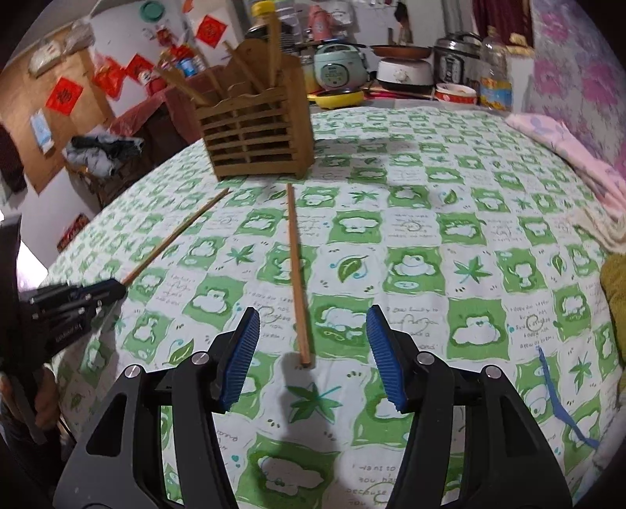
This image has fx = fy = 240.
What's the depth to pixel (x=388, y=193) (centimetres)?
Roughly 23.3 cm

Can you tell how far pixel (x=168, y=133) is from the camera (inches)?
Roughly 68.2 in

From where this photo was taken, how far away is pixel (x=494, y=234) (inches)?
Roughly 6.6 in

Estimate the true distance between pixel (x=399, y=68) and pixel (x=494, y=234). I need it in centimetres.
Roughly 81.8 cm

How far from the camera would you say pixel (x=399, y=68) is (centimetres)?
Roughly 64.6 cm

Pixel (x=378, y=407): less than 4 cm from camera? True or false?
False

